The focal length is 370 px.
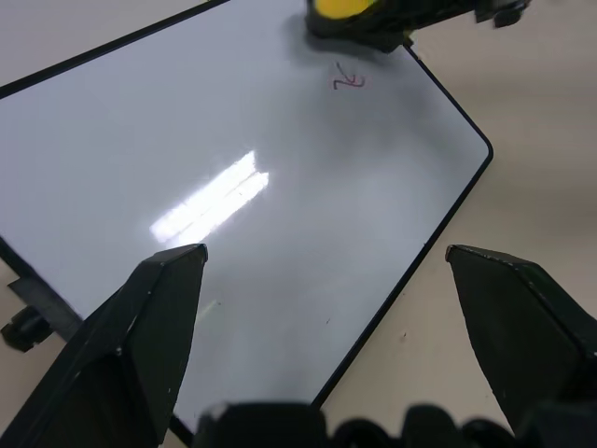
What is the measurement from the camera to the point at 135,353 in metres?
0.061

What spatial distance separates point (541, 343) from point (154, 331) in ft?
0.235

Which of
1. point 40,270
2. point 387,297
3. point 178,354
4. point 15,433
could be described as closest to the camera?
point 15,433

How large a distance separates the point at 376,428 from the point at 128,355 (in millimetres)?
42

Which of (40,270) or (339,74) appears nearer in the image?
(40,270)

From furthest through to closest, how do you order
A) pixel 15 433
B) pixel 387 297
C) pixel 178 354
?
pixel 387 297
pixel 178 354
pixel 15 433

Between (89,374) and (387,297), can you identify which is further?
(387,297)

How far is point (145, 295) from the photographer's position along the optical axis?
0.067 metres

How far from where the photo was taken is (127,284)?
70mm

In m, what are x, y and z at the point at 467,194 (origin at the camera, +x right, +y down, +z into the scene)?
(0.124, -0.022, 0.269)

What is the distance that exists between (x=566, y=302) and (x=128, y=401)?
8.2 cm

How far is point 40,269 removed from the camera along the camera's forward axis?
0.448ft

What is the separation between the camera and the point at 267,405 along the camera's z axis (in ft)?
0.179

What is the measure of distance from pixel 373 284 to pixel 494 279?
12.8 cm

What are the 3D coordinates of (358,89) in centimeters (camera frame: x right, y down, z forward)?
(4.0, -9.1, 24.5)

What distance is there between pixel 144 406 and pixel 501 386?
0.071 metres

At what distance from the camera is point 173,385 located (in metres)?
0.076

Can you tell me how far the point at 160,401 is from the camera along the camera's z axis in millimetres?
70

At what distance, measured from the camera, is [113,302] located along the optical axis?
66mm

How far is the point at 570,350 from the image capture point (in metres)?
0.061

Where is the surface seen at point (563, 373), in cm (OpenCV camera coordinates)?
(4.6, 2.6, 6.2)

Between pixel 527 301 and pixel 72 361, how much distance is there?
0.082m
